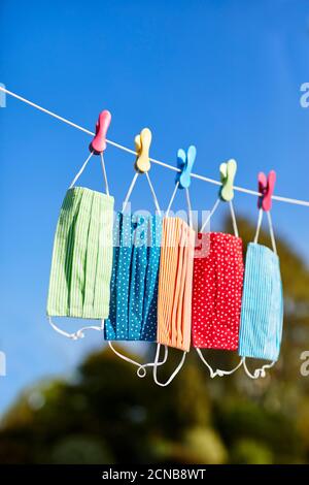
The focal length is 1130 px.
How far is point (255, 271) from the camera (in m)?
1.71
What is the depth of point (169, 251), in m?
1.60
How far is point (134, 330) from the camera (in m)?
1.58
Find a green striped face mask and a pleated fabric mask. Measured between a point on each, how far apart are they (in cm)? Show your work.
Green striped face mask: pixel (82, 256), depth: about 153.8 cm
Pleated fabric mask: pixel (174, 287), depth: about 160.4 cm
Gap in the image plane: about 13.4 cm
Depth gap = 160.4 - 153.8 = 6.6 cm
Straight-line distance = sqrt(gap in the image plane^2 + depth gap^2) = sqrt(13.4^2 + 6.6^2) = 14.9 cm
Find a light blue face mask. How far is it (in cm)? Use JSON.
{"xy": [261, 304], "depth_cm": 171.1}
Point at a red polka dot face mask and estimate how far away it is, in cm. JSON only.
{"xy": [216, 292], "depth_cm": 166.6}
